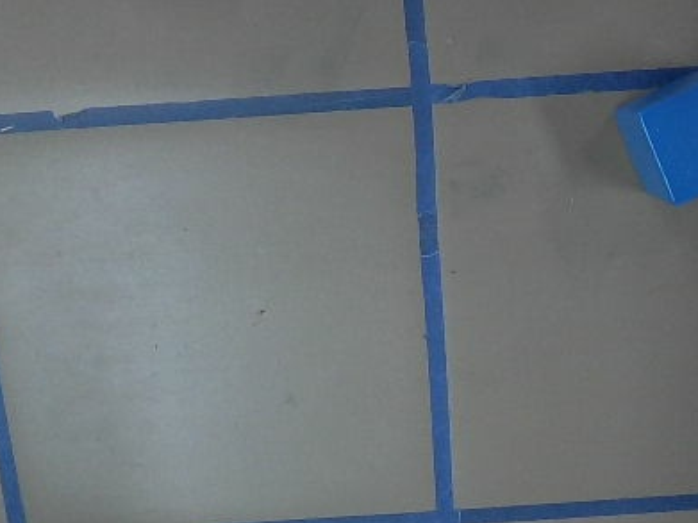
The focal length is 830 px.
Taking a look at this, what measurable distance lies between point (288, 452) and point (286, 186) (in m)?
0.151

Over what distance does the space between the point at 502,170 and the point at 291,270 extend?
12.5cm

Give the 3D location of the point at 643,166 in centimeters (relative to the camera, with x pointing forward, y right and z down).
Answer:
(40.1, 14.7, -4.7)

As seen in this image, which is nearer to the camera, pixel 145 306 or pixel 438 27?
pixel 438 27

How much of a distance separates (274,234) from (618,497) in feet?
0.807

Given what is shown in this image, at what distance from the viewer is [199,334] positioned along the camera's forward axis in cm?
46.2

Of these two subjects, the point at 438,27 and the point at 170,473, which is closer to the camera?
the point at 438,27

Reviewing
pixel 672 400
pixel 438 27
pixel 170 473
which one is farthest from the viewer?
pixel 170 473

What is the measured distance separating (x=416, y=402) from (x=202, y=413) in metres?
0.120

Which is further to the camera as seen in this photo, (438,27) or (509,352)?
(509,352)

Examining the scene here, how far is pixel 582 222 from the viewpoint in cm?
43.2

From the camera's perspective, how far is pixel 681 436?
0.452 metres

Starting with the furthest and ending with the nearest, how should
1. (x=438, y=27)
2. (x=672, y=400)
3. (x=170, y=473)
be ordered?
1. (x=170, y=473)
2. (x=672, y=400)
3. (x=438, y=27)

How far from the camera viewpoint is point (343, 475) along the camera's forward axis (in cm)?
47.3

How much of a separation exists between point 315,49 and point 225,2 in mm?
50

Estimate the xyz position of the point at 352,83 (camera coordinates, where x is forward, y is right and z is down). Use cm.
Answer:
(42.8, 0.2, -9.2)

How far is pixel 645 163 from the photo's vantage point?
397 mm

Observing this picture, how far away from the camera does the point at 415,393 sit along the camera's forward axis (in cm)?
45.9

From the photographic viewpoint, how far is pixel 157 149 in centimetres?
44.3

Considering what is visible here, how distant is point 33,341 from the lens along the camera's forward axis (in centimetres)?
47.1

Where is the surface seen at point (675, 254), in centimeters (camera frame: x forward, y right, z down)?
(43.1, 17.6, -0.4)

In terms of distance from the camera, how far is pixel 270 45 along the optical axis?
427 mm

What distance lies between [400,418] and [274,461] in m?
0.076
